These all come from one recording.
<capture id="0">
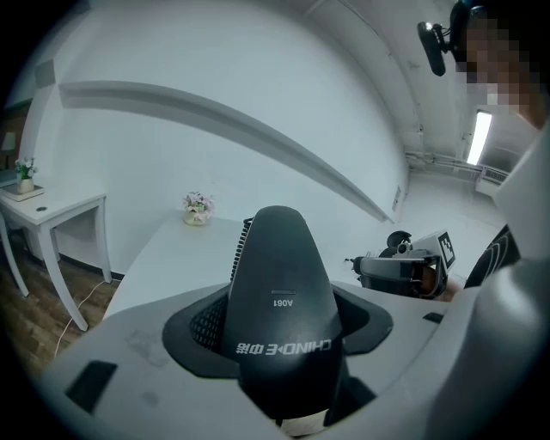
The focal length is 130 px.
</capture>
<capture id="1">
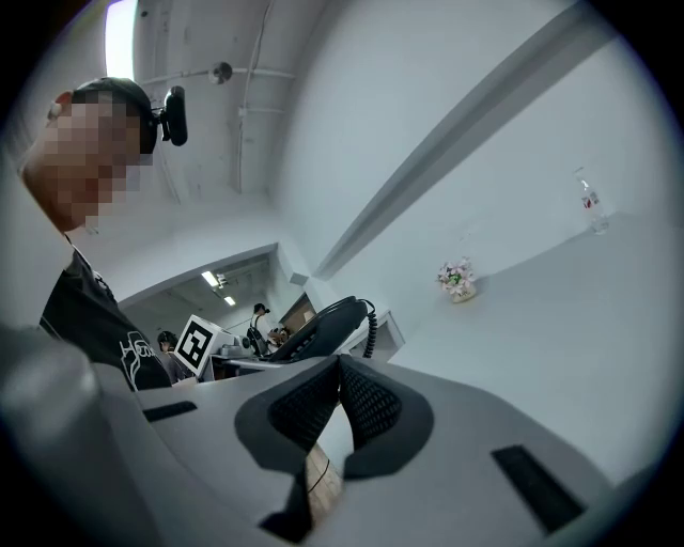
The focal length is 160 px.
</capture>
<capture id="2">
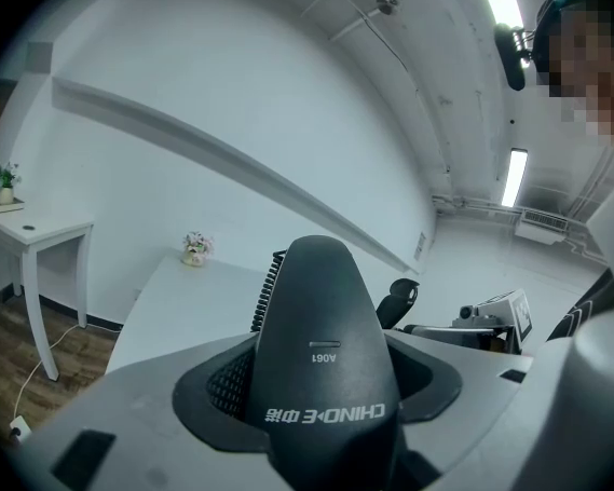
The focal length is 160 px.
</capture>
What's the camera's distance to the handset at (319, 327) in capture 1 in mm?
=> 192 mm
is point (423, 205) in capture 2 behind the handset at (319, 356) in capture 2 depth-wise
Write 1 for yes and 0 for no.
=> 1
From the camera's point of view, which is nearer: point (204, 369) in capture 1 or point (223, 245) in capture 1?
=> point (204, 369) in capture 1
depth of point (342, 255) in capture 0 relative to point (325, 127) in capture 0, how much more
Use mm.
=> 956 mm
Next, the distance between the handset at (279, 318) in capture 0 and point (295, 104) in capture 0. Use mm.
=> 1079 mm
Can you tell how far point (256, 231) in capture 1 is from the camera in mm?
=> 1820 mm
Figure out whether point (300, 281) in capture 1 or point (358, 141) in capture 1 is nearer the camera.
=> point (358, 141) in capture 1
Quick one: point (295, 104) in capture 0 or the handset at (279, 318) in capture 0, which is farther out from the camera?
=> point (295, 104) in capture 0
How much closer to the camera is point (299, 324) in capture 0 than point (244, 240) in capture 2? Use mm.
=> 1040 mm
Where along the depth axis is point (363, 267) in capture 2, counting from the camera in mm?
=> 1942 mm
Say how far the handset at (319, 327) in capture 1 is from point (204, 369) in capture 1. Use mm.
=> 157 mm
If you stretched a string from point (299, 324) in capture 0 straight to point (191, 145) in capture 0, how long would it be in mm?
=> 952 mm
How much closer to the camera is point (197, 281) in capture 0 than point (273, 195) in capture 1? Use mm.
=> 1639 mm
